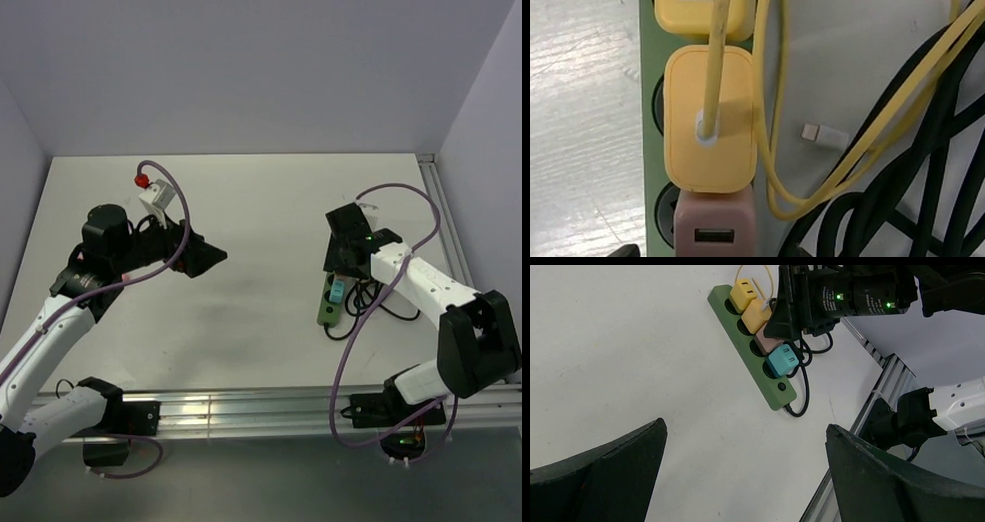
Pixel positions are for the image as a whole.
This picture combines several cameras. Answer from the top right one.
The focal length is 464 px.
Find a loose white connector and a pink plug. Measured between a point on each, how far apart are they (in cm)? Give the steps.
Loose white connector: at (825, 135), depth ≈ 20.5 cm
Pink plug: at (715, 249), depth ≈ 14.4 cm
Gap across the image ≈ 6.4 cm
Depth gap = 20.5 - 14.4 = 6.1 cm
Total distance = √(gap across the image² + depth gap²) = √(6.4² + 6.1²) = 8.8 cm
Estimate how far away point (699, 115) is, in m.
0.126
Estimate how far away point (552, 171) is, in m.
0.215
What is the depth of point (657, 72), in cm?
16.8
